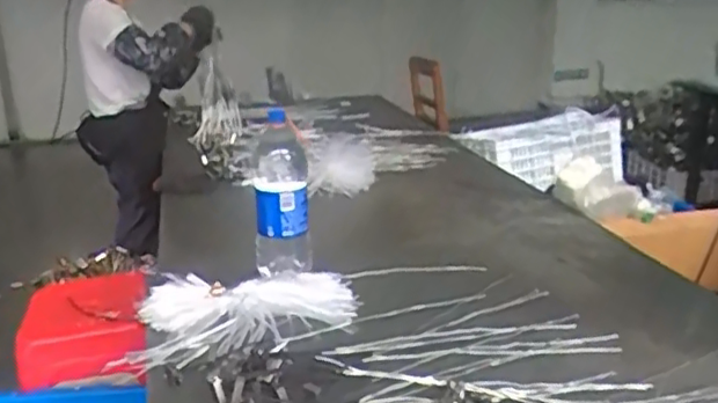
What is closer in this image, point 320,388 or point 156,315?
point 320,388

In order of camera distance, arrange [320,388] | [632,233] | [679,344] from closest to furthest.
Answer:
[320,388] → [679,344] → [632,233]

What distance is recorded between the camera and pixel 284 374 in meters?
1.017

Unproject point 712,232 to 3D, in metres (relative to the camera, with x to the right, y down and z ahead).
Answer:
(0.856, 0.074, 1.696)

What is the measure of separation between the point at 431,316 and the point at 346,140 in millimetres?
1000

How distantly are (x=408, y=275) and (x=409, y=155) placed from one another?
992mm

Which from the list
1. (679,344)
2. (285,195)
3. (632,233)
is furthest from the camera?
(632,233)

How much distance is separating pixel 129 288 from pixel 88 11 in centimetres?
108.0

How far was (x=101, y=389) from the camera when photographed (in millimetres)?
1402

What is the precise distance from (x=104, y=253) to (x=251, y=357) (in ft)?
4.823

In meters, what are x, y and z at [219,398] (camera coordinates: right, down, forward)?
(-0.189, 0.268, 0.951)

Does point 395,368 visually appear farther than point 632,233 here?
No

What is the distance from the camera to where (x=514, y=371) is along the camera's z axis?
105.9cm

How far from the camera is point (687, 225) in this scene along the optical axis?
168.4 cm

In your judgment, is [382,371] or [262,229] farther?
[262,229]

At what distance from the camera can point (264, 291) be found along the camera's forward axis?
125.2cm

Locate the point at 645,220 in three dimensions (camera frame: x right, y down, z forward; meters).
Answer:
(0.728, 0.049, 1.779)

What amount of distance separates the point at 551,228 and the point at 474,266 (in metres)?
0.326

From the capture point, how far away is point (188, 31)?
228.2 cm

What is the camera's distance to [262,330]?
3.849 ft

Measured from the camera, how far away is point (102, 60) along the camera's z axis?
2249 millimetres

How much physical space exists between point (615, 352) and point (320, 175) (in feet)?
3.484

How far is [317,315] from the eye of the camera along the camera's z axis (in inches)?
47.79
